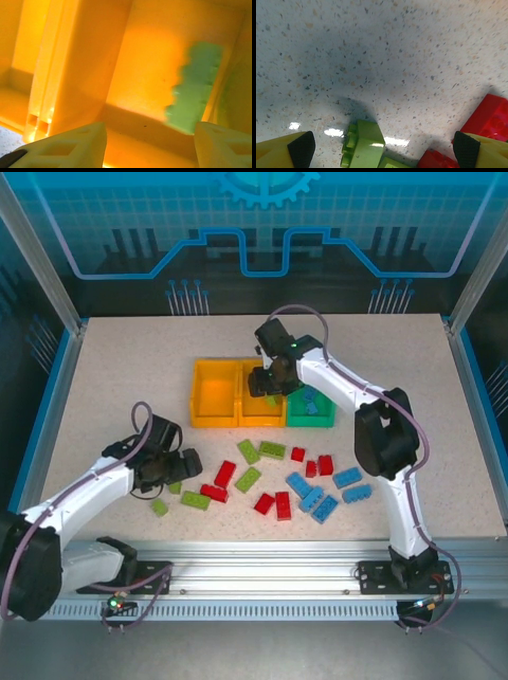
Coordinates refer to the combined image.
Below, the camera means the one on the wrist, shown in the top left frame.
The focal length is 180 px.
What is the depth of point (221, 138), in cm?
7.0
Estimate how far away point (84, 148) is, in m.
0.064
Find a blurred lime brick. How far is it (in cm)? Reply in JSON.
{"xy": [195, 87], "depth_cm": 15.8}
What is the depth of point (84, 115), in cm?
14.6
